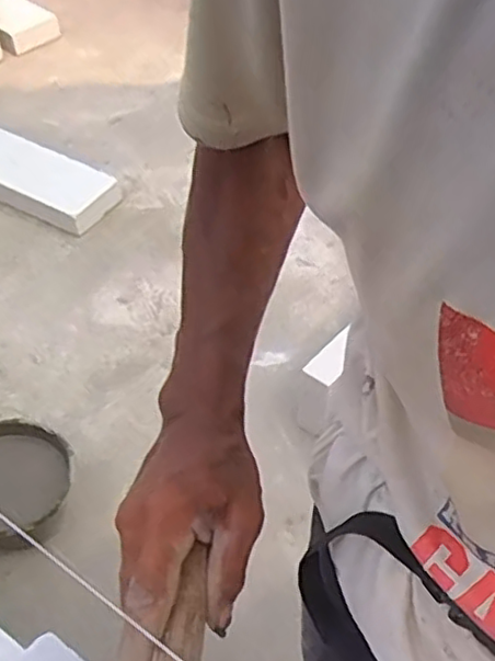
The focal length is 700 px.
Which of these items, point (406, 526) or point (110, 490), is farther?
point (110, 490)

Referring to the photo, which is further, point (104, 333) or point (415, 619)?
point (104, 333)

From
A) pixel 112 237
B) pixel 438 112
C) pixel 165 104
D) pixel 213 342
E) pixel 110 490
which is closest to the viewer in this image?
pixel 438 112

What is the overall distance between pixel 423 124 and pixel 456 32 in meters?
0.03

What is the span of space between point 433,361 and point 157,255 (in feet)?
5.46

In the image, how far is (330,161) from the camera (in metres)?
0.27

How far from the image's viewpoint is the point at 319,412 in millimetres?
1479

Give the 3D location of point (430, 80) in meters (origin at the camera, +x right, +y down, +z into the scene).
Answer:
(0.054, -0.072, 0.213)

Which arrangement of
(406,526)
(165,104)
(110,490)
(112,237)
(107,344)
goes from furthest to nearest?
(165,104), (112,237), (107,344), (110,490), (406,526)

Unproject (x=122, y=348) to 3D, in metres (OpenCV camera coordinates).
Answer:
(-0.298, 0.049, 1.741)

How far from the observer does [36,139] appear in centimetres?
219.8

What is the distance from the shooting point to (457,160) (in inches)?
8.55

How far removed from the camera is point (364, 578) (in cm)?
41.3

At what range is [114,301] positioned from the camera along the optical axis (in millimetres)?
1824

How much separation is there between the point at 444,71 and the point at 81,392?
5.040 feet

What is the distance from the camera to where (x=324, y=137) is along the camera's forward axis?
0.875 feet

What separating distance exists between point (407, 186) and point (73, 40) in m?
2.44

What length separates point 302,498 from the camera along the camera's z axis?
4.617 ft

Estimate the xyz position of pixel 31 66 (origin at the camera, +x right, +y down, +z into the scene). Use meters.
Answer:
(-0.664, -0.808, 2.402)

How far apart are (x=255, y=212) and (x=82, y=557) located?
109.1 cm

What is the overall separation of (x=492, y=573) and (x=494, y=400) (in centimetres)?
13.7

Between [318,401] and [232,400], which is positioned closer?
[232,400]

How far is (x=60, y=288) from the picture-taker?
6.063ft
